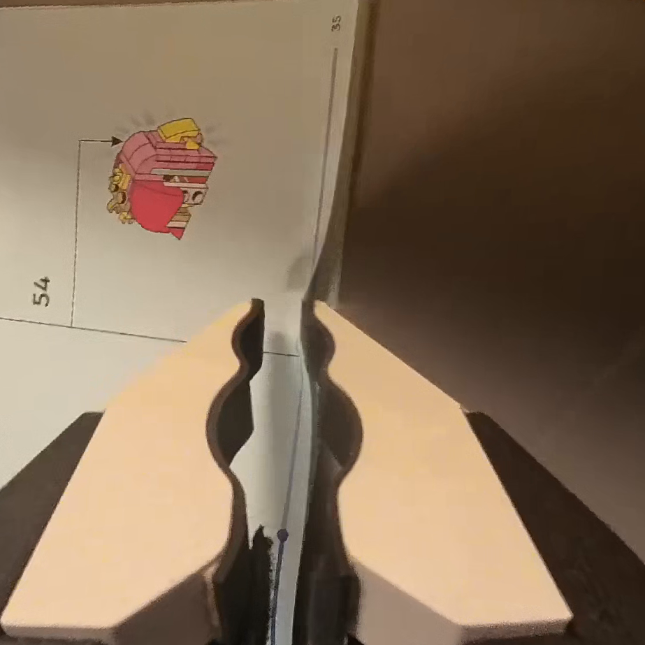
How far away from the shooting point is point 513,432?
14.9cm

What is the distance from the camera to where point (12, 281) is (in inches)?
7.11

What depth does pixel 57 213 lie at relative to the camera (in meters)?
0.18

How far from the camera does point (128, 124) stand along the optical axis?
0.17 metres

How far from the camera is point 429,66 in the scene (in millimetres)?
153

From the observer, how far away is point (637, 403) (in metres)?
0.14

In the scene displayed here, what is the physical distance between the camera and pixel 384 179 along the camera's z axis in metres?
0.16

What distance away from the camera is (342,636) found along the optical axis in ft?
0.52

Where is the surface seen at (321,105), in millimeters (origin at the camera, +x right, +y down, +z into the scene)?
(-1, -58, 158)

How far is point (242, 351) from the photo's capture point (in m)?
0.12
